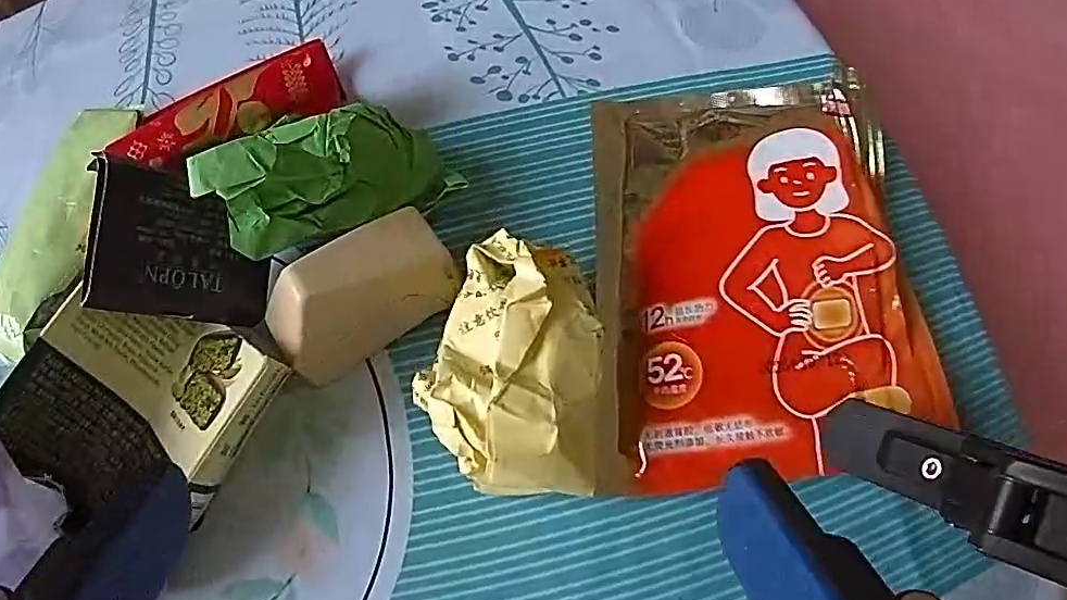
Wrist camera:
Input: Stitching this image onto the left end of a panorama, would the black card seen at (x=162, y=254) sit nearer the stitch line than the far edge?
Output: no
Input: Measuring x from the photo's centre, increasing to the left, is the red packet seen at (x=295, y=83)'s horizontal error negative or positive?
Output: positive
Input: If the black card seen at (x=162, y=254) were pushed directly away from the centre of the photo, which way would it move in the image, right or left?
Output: left
